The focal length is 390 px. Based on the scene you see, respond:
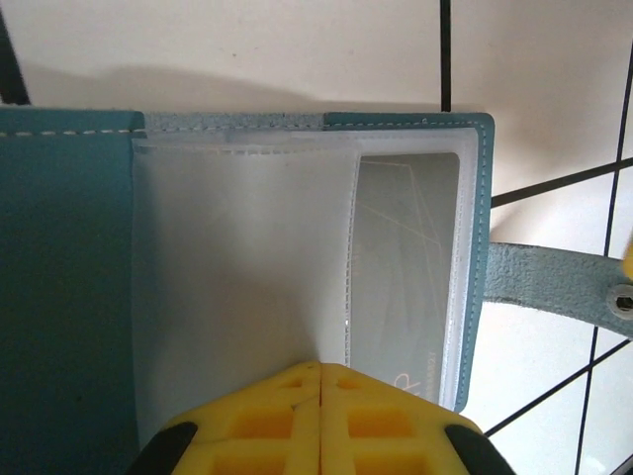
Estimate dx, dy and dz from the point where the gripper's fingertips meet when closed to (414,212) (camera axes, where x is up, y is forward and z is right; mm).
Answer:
(42, 15, 27)

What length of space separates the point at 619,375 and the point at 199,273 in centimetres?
24.5

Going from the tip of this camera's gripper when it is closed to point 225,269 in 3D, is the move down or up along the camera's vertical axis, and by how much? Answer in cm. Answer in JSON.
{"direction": "up", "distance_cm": 2.8}

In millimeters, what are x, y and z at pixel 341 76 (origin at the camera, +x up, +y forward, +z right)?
(39, 94, 7)

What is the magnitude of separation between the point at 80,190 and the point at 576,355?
8.37 inches

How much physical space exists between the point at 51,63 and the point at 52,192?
23mm

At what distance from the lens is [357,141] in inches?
3.71

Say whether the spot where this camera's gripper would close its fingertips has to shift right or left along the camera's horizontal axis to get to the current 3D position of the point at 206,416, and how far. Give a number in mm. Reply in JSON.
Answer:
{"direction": "left", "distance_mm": 20}

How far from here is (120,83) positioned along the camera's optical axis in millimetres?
72

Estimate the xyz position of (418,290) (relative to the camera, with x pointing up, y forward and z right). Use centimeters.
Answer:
(-1.5, 11.6, 3.1)

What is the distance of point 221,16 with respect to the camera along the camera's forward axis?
0.08 metres

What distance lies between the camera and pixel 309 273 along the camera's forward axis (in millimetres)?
92

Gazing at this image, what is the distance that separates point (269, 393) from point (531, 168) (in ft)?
0.39

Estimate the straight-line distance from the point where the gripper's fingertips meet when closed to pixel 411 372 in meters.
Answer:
0.04

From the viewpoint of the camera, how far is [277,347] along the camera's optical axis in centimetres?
9.0

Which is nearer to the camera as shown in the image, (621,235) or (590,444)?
(621,235)

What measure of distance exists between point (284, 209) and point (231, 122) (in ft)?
0.07

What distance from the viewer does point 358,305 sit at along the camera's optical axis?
0.347ft

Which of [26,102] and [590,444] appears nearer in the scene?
[26,102]

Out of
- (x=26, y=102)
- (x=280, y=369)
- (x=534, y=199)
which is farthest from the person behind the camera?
(x=534, y=199)

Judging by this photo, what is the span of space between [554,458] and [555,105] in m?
0.18

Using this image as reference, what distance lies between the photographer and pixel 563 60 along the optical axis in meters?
0.13

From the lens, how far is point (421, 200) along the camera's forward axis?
10.9cm

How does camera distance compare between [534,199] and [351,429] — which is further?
[534,199]

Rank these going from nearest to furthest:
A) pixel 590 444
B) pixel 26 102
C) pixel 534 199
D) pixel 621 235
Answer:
1. pixel 26 102
2. pixel 534 199
3. pixel 621 235
4. pixel 590 444

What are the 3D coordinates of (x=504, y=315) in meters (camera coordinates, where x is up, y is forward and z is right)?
(-0.029, 0.148, 0.073)

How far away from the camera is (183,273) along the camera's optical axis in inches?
3.07
